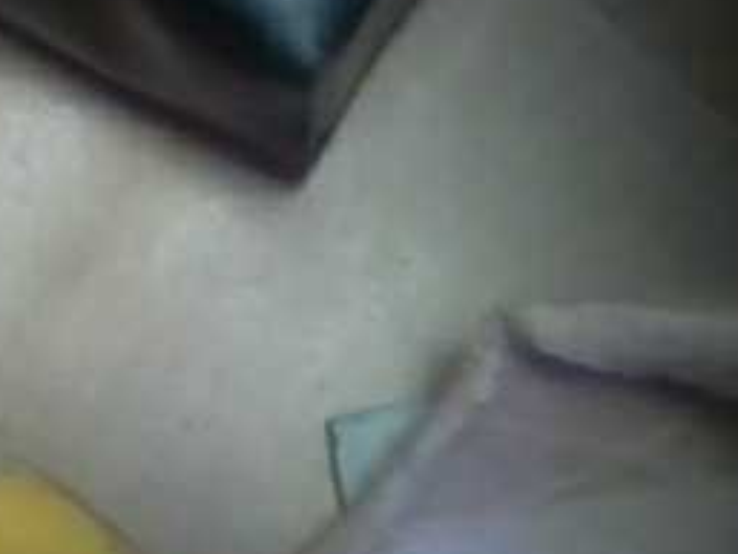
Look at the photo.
The actual distance between the surface at 552,452 and the surface at 650,446 is close to 0.3 in.
The surface at 435,208 lies at roughly 3.6 in from the camera.
The surface at 544,193 is at a depth of 3.7 in.
distance from the surface at 351,538 to the surface at 544,193 is roughly 1.4 in
